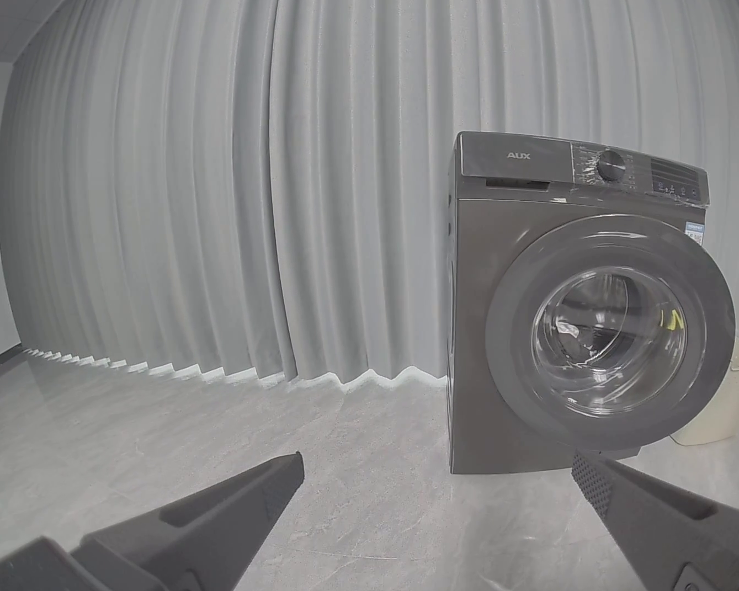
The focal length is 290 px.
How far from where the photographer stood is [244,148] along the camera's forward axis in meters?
1.04

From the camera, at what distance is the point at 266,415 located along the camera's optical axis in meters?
1.07

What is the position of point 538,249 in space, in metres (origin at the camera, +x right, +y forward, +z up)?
(0.315, 0.478, 0.093)

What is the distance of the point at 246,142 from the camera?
1.03m

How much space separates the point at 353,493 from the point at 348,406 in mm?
408

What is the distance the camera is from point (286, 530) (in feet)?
1.93

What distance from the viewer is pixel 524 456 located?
616mm

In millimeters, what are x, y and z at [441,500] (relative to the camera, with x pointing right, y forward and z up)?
(167, 622, -537)

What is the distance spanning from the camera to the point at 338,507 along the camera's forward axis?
647 mm

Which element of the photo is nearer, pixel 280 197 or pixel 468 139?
pixel 468 139

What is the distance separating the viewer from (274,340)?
126.7 cm

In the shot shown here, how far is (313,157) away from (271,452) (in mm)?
1027

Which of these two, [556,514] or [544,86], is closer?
[556,514]

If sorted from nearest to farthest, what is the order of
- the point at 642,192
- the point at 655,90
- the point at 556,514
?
the point at 642,192 < the point at 556,514 < the point at 655,90

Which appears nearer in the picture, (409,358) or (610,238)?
(610,238)

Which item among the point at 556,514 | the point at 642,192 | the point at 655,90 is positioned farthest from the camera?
the point at 655,90

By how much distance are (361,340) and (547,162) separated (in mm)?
987

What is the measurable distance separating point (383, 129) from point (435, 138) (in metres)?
0.19

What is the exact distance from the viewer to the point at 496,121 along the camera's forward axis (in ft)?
2.79

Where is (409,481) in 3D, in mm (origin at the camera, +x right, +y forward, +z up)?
(92, 702, -520)

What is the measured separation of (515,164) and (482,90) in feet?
2.06

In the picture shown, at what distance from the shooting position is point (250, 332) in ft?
4.05

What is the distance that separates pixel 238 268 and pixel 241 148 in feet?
1.55
